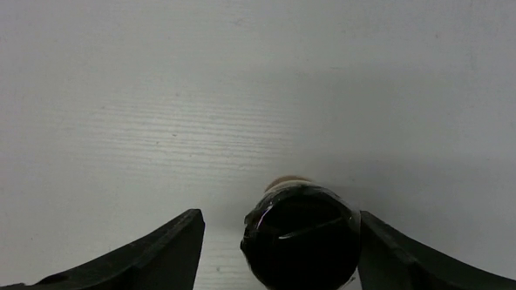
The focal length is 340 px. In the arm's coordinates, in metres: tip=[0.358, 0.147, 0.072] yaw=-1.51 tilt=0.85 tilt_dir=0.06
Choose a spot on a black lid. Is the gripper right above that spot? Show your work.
Black lid: pixel (301, 242)
Spot straight below the gripper: (276, 217)
Offset right in the image ≈ 0.009 m
Offset up in the image ≈ -0.004 m
Image right, in the arm's axes = (cos(yaw), sin(yaw)) = (cos(-1.51), sin(-1.51)) = (0.061, -0.998)
Image up, in the arm's axes = (-sin(yaw), cos(yaw)) = (0.998, 0.061)
Move = offset right * image right + offset up * image up = 0.009 * (0.061, -0.998) + (-0.004) * (0.998, 0.061) = (-0.003, -0.009) m
Goal = tip + move = (0.358, 0.147) + (-0.003, -0.009) = (0.355, 0.138) m
Distance to move = sqrt((-0.003)^2 + (-0.009)^2) = 0.009 m
Lined up (within 0.02 m)? 0.009 < 0.02, so yes
